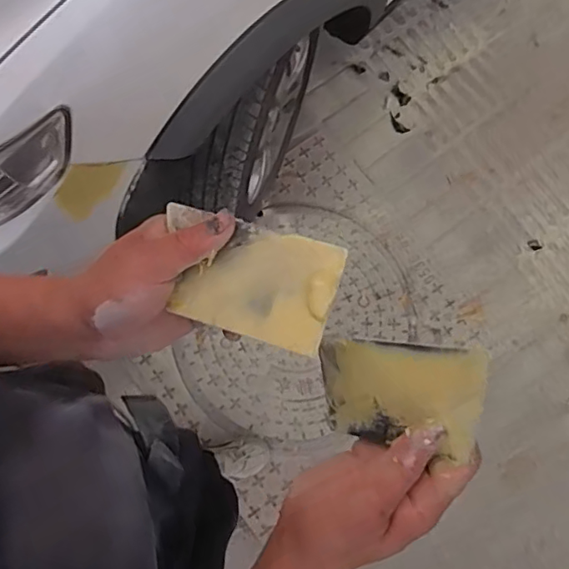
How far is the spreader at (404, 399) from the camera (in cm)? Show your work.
Opposite edges: (325, 395), (485, 395)
Physical span ≈ 10.6 cm
Span in pixels = 485 − 325 = 160 px
Focal length ≈ 550 px
Distance from the camera = focal length × physical span ÷ span in pixels = 550 × 10.6 ÷ 160 = 36.4 cm
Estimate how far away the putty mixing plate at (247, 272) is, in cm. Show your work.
Opposite edges: (166, 223), (343, 272)
Physical span ≈ 12.4 cm
Span in pixels = √((343 − 166)² + (272 − 223)²) = 184 px
Distance from the camera = focal length × physical span ÷ span in pixels = 550 × 12.4 ÷ 184 = 37.1 cm
